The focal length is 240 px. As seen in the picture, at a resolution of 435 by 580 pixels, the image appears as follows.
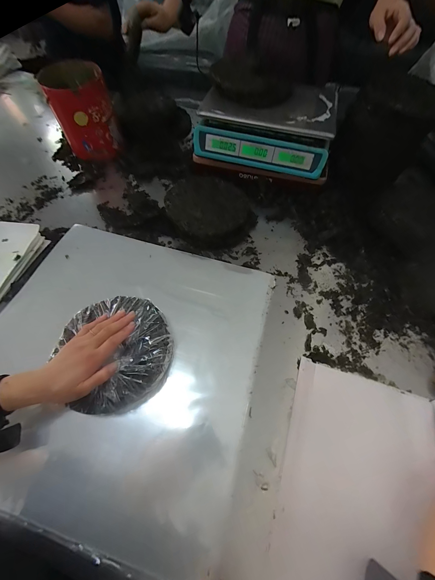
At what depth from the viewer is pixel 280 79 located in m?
0.626

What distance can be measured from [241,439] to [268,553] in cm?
13.3

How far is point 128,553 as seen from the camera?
325 mm

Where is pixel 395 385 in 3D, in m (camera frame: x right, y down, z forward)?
(0.320, 0.173, 0.429)

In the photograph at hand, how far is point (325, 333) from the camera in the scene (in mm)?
477

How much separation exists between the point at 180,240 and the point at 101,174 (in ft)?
1.144

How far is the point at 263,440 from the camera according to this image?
38.5 centimetres

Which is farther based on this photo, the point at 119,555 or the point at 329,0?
the point at 329,0

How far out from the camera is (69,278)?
530 mm

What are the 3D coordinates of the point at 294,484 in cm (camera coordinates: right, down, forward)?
(11.4, 28.9, 35.4)

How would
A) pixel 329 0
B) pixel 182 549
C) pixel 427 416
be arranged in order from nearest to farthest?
pixel 182 549, pixel 427 416, pixel 329 0

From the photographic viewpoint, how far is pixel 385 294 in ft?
1.697

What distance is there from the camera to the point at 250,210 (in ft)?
2.055

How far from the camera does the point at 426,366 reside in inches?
17.63

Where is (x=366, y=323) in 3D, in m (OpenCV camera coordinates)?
(0.305, 0.069, 0.489)

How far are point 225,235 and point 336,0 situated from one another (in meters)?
0.701

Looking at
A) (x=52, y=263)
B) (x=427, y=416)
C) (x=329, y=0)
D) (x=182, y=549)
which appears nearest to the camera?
(x=182, y=549)

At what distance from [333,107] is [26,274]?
0.816 meters

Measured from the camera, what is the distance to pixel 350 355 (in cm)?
45.6

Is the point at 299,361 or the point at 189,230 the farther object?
the point at 189,230

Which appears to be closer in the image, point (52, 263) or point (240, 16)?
point (52, 263)

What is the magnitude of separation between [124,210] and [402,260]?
0.674 meters

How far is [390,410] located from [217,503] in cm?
31.8
